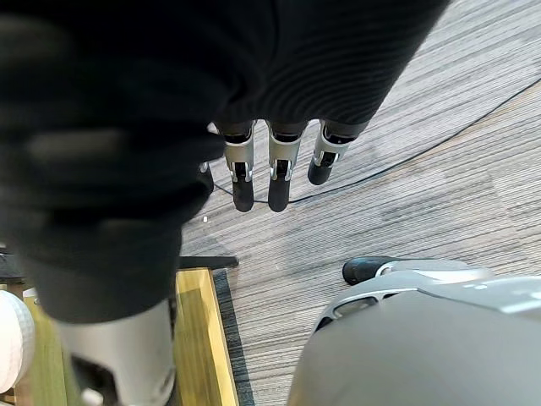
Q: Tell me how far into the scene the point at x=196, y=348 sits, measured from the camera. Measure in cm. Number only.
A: 53.5
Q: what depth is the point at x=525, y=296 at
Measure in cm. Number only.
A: 12.7
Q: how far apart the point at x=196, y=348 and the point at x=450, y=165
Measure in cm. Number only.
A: 62.8
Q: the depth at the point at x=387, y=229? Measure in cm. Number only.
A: 51.7
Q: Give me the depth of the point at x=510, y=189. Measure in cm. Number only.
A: 45.0
